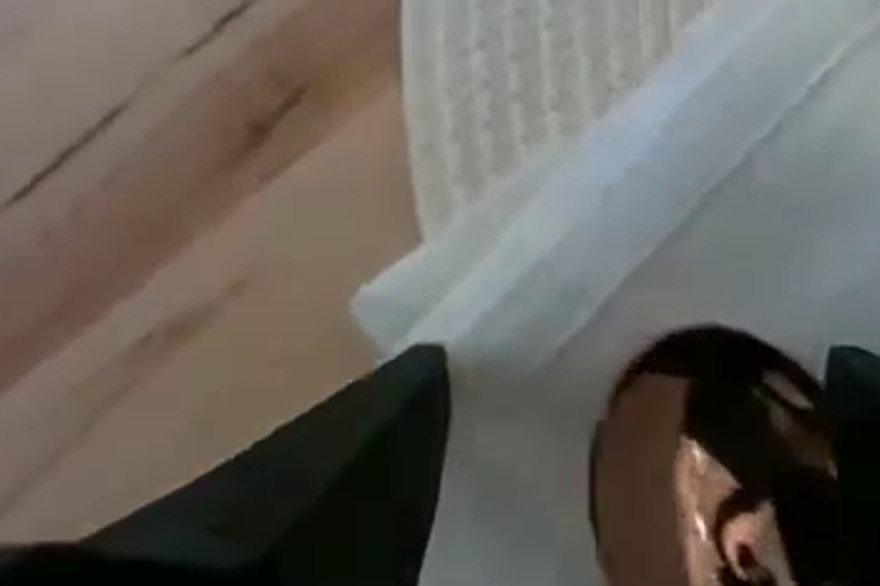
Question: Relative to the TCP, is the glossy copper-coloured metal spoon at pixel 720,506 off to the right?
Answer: Yep

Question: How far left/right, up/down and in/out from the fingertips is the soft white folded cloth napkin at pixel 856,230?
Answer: Right by 36 mm, then up by 13 mm, then forward by 24 mm

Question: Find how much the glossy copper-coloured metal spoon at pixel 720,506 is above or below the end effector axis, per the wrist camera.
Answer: Down by 20 mm

